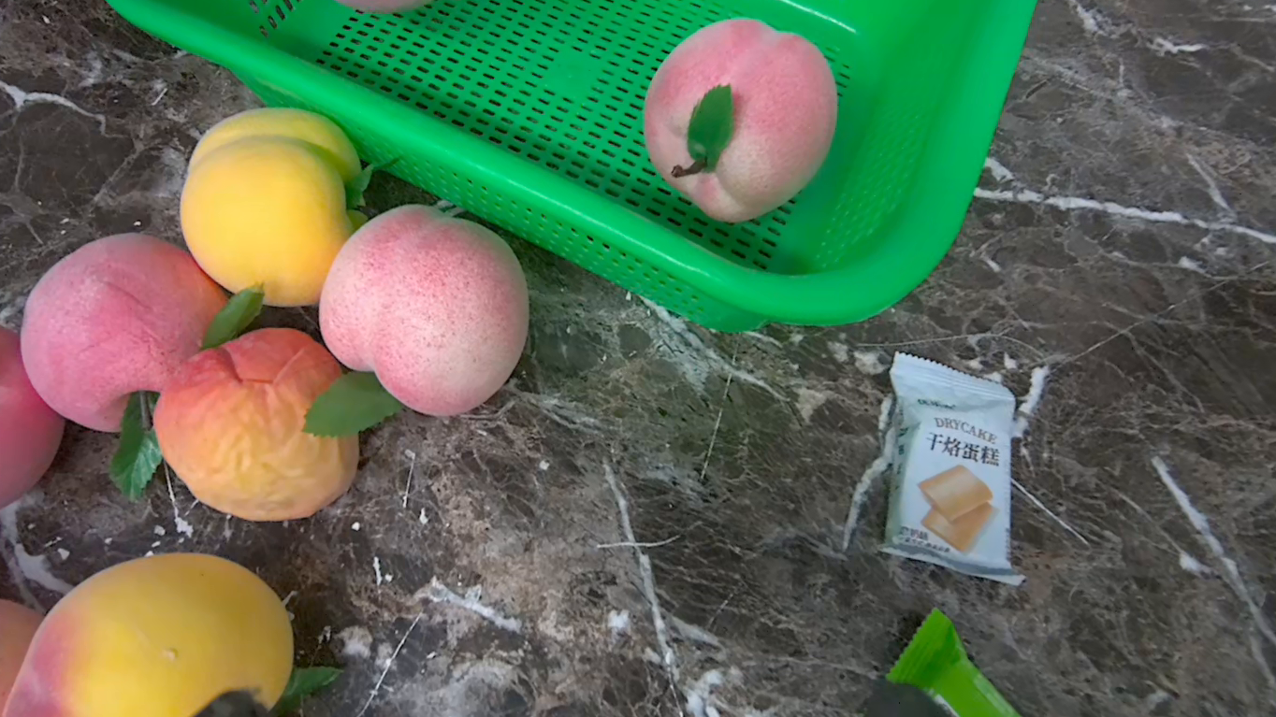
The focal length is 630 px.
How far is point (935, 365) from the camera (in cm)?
28.5
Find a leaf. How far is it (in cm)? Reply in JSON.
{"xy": [242, 308], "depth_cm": 24.6}
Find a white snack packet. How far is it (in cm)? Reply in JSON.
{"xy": [953, 409], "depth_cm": 27.2}
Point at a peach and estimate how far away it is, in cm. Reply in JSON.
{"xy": [772, 67], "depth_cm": 25.2}
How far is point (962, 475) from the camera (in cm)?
26.2
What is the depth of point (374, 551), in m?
0.273
